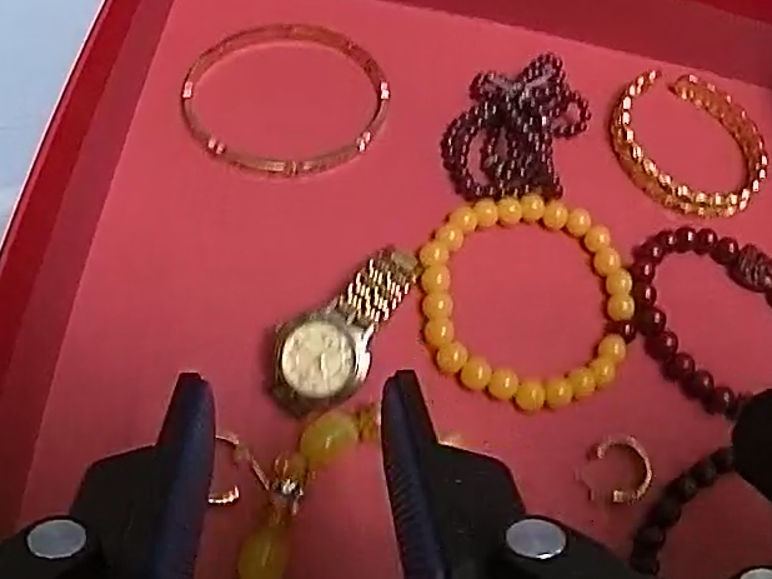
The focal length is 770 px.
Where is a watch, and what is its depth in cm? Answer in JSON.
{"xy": [317, 359], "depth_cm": 17.0}
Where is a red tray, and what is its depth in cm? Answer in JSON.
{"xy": [144, 263], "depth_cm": 19.0}
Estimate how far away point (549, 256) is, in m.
0.204
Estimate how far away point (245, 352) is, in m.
0.179
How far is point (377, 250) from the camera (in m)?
0.200
